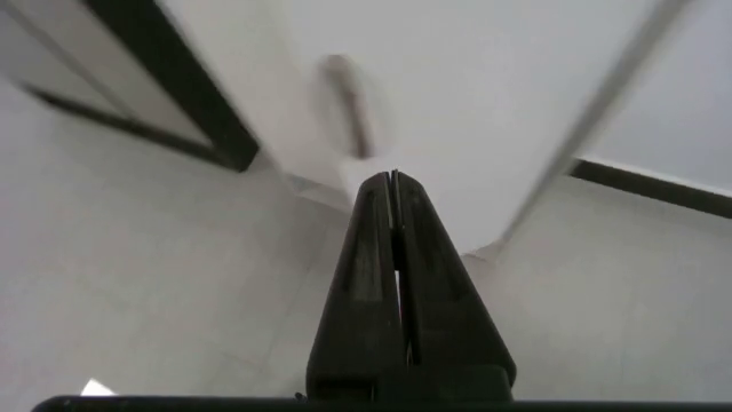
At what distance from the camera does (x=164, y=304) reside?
3.747 feet

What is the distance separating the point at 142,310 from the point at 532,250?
1.174m

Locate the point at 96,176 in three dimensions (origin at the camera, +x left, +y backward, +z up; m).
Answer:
(1.000, -1.405, 0.101)

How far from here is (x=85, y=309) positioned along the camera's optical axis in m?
1.196

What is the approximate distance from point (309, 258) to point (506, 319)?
0.571 metres

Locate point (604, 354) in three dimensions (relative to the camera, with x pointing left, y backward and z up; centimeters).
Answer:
(-58.4, -87.9, -36.1)

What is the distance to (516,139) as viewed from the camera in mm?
474

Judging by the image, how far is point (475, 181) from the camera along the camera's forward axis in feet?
1.966

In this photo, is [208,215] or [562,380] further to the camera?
[208,215]

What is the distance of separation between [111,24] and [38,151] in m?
1.208

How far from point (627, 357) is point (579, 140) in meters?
0.719

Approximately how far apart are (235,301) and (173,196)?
469mm

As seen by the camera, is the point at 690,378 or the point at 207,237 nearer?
the point at 690,378

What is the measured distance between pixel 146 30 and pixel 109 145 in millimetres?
900

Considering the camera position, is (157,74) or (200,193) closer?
(157,74)

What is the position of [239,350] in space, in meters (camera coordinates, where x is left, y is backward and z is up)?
(0.341, -1.045, -0.415)

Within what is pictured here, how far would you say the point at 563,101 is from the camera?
0.393m

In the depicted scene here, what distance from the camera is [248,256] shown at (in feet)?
3.793

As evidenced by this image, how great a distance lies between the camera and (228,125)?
1.031 metres

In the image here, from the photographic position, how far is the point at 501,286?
3.244 feet

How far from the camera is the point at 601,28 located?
30.7 centimetres
